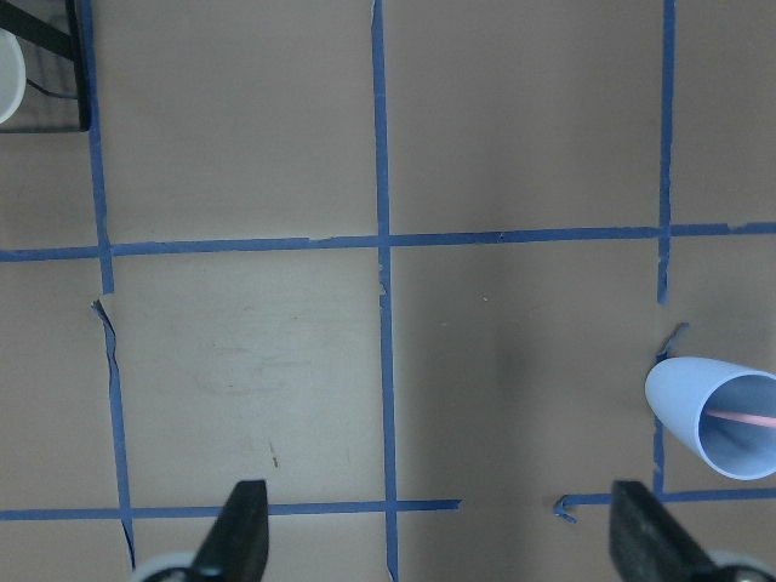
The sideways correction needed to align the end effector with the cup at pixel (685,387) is twenty-one centimetres right.
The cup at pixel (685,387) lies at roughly forty-two centimetres from the camera.
